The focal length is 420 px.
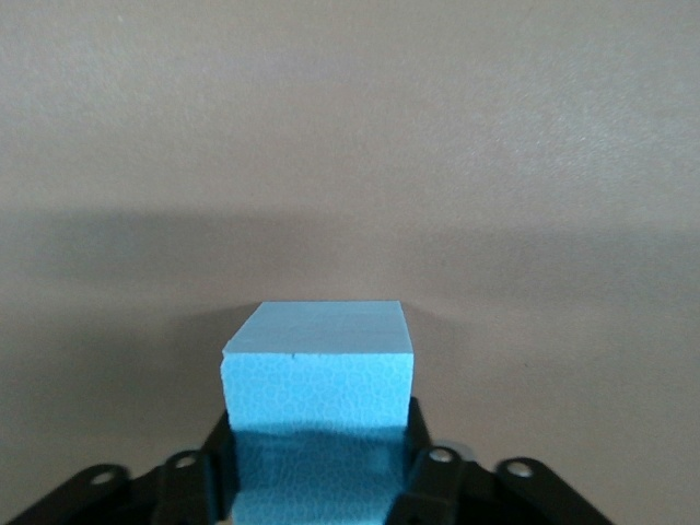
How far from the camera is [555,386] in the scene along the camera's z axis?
7.22 inches

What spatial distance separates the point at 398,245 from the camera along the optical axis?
0.173 metres

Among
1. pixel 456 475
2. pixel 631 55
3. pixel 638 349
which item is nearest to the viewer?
pixel 456 475

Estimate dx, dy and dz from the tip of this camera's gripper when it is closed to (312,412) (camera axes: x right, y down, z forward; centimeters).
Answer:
(-0.2, -1.4, -3.3)

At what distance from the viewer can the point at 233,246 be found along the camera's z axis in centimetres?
17.4

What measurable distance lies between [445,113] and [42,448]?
230mm

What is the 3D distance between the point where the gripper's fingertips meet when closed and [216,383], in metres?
0.053

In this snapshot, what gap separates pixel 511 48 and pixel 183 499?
178mm

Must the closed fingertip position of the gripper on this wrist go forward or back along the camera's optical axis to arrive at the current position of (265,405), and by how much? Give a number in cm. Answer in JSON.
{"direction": "back", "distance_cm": 3.4}

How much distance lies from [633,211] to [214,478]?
0.180m

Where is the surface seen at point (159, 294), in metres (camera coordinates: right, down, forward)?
(-0.082, 0.013, 0.178)

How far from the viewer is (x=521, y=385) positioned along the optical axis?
0.183 m

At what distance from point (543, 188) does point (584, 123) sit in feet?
0.095

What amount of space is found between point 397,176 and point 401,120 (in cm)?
2.1

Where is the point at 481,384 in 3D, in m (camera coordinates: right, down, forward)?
(0.056, 0.052, 0.184)

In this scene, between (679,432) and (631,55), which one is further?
(679,432)

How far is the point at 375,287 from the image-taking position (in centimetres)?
17.7

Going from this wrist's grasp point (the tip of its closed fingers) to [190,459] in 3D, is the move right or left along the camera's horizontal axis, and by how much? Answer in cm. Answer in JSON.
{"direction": "left", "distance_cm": 3.3}

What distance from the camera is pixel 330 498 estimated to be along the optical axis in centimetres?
13.8

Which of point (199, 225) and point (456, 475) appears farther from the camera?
point (199, 225)

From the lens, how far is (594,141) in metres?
0.165

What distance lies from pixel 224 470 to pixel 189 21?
0.158 meters

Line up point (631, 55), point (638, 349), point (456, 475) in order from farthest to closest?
point (638, 349) > point (631, 55) > point (456, 475)

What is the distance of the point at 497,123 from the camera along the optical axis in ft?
0.539

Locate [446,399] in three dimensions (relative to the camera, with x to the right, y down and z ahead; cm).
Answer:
(4.1, 5.9, 18.5)

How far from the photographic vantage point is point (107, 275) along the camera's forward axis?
0.579 feet

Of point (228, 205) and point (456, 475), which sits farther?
point (228, 205)
